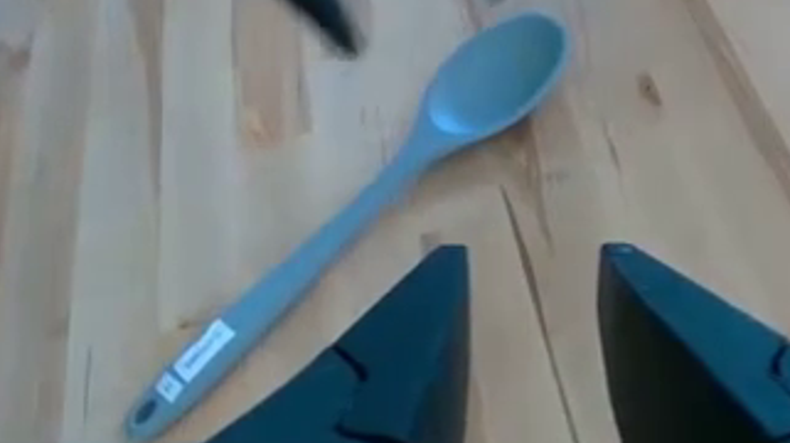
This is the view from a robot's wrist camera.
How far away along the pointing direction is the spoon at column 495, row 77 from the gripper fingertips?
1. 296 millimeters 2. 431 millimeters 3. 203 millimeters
1.
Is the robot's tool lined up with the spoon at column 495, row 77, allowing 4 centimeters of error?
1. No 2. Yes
1.
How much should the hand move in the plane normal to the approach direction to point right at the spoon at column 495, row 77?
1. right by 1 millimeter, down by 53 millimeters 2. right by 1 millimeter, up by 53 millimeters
1.
